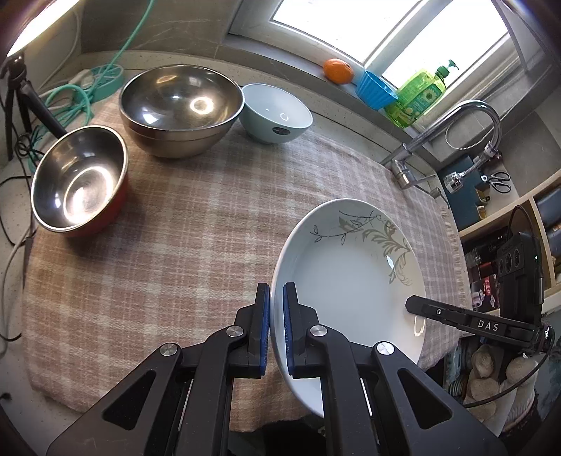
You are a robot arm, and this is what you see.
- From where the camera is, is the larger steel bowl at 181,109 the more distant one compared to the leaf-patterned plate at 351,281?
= yep
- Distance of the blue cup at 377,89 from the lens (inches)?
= 15
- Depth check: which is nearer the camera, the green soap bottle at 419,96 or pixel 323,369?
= pixel 323,369
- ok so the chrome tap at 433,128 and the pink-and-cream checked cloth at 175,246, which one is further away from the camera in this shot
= chrome tap
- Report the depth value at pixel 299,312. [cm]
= 9
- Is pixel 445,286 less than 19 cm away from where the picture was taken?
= nope
